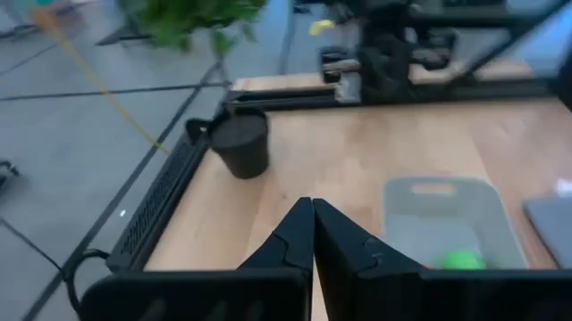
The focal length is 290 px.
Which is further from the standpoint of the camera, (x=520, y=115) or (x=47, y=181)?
(x=47, y=181)

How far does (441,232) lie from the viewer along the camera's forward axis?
1.340ft

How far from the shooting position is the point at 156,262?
45.4 centimetres

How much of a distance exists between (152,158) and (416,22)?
83.39 inches

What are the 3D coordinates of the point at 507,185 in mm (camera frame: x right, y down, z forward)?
(341, 35, 446)

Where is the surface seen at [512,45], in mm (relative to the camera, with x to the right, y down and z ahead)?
(419, -220, 534)

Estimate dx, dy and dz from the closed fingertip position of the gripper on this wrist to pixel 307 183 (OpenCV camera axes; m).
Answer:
(0.025, 0.017, 0.413)

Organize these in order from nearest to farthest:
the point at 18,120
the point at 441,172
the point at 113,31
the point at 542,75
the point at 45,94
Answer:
the point at 441,172 < the point at 542,75 < the point at 18,120 < the point at 45,94 < the point at 113,31

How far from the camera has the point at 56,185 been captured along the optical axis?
207.9 cm

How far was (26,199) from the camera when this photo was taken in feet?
6.656

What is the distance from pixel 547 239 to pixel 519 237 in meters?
0.028

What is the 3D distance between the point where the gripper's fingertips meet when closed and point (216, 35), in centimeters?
31.8

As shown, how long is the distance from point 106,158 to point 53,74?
102.90 inches

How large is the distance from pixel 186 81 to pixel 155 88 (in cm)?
32.3

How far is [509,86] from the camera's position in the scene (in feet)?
1.961

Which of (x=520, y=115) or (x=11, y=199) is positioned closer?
(x=520, y=115)

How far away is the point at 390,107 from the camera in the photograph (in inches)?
25.33

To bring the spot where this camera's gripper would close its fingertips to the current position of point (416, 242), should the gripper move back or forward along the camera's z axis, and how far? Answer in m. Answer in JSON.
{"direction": "forward", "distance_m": 0.296}

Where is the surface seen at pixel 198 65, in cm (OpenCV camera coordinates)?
(-100.4, -110.0, 323.7)

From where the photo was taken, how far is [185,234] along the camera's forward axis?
1.589ft

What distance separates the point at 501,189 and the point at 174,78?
3200 millimetres

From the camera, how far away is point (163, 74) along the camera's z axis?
3234 millimetres

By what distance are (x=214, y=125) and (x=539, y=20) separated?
606mm

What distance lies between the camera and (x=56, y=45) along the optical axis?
468.9 cm

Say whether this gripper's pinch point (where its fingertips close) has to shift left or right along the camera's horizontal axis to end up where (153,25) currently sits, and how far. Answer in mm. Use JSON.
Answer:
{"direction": "left", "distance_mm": 160}

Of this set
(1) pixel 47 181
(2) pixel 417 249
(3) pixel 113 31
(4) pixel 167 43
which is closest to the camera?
(4) pixel 167 43

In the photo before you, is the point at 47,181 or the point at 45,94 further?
the point at 45,94
